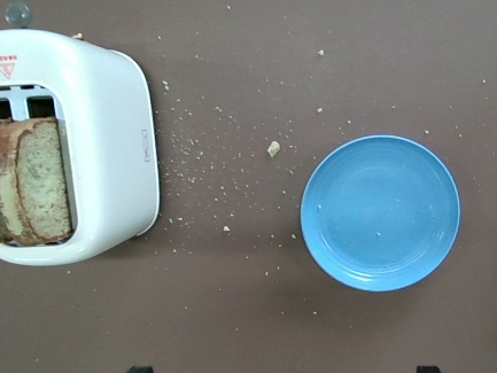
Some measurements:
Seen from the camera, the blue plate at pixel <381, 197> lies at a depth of 56.7 cm.
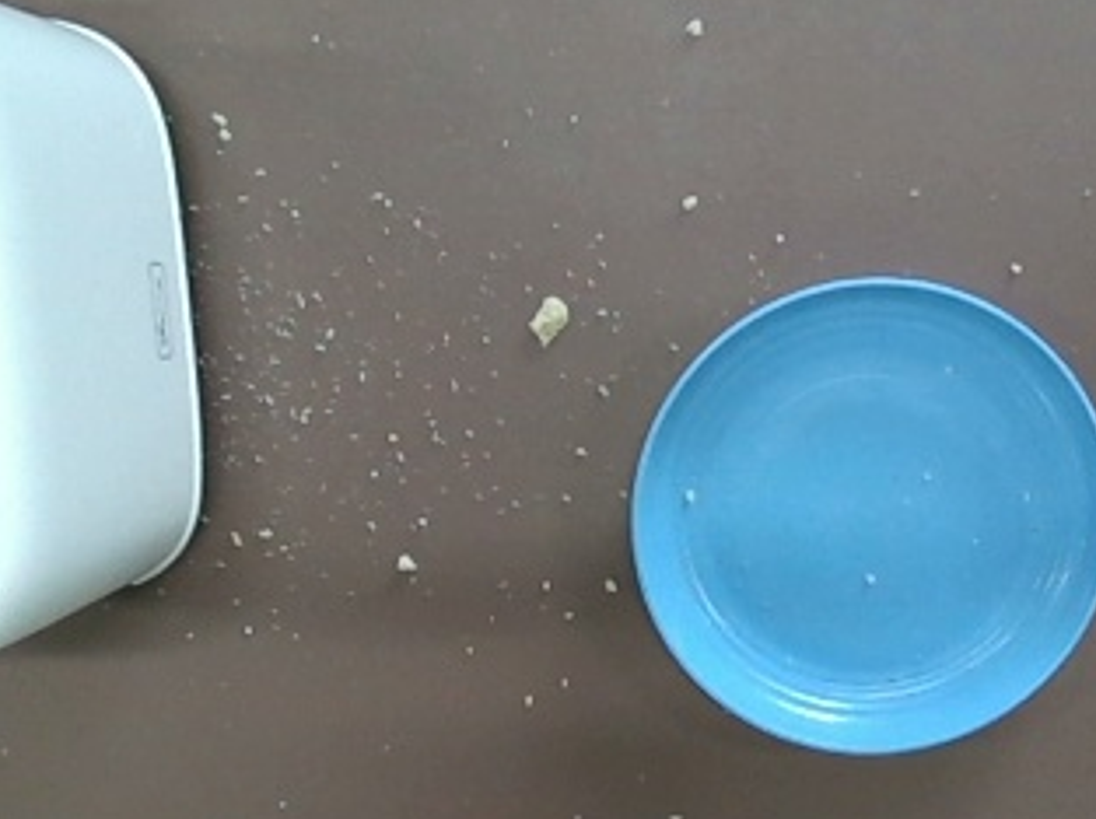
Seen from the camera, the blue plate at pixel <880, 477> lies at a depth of 56.8 cm.
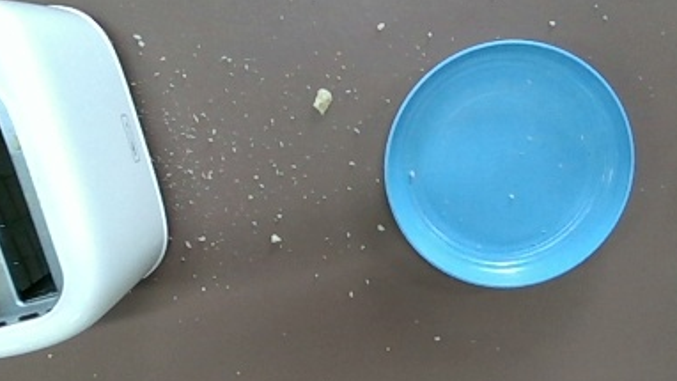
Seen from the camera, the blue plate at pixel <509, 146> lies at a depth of 55.6 cm.
